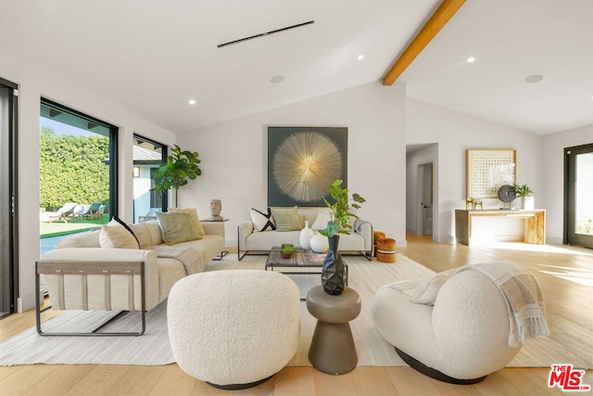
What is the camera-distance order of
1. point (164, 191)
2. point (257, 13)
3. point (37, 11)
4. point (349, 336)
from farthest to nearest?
point (164, 191) → point (257, 13) → point (37, 11) → point (349, 336)

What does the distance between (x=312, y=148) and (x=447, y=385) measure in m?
4.29

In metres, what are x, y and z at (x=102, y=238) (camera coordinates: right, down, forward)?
(-1.66, 0.35, 2.13)

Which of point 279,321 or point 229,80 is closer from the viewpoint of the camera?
point 279,321

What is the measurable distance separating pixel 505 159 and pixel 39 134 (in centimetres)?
816

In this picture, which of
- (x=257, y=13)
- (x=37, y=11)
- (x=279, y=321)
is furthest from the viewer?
(x=257, y=13)

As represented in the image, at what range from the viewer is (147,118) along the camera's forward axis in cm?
416

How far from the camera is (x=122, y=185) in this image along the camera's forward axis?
3623mm

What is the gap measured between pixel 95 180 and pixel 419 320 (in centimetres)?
393

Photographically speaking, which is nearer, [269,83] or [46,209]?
[46,209]

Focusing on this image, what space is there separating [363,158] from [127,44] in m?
4.17

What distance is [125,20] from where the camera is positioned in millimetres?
2195

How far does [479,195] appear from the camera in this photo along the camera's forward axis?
583 cm

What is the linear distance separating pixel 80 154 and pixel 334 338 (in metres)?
3.54

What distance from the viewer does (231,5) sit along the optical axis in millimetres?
2344

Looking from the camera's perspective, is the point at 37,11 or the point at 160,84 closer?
the point at 37,11

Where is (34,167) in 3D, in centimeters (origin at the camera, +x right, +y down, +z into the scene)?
(-247, -29, 235)

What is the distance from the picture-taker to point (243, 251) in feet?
14.8

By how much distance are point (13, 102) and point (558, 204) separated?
9.08 metres

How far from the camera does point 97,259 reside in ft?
6.12

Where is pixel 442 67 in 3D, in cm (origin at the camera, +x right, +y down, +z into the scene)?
(263, -235, 450)

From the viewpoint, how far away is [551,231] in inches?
225

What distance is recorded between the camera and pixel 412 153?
7.23 meters
